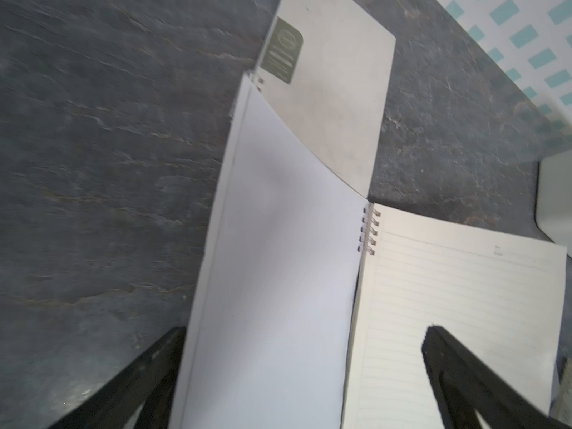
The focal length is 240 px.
Measured along the approach axis, the fingertips are short of the labelled notebook near (x=324, y=66) by 9.4 in.
To bring the tool in line with the labelled notebook near (x=324, y=66), nudge it right.
The lined page near (x=474, y=280) sits 9.1 in from the gripper's fingertips.
